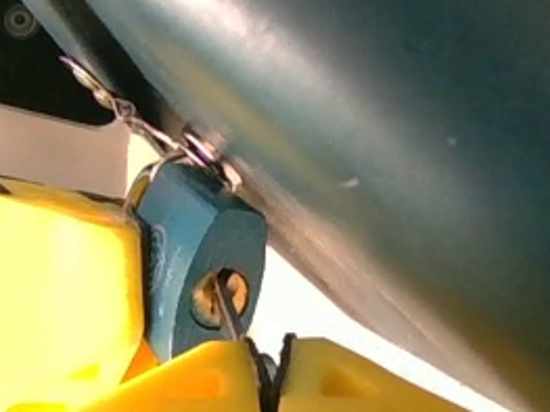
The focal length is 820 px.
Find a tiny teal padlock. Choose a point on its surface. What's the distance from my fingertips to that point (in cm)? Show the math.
Where the fingertips would meet: pixel (273, 384), depth ≈ 9.4 cm
Tiny teal padlock: pixel (203, 231), depth ≈ 11.3 cm
Forward = object depth - fingertip depth = 11.3 - 9.4 = 1.9 cm
Right of the fingertips ≈ -0.9 cm
Down from the fingertips ≈ -1.4 cm
Distance = √(forward² + right² + down²) = √(1.9² + (-0.9)² + (-1.4)²) = 2.5 cm
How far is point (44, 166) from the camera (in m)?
0.192
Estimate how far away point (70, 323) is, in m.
0.115
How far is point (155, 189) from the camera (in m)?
0.125
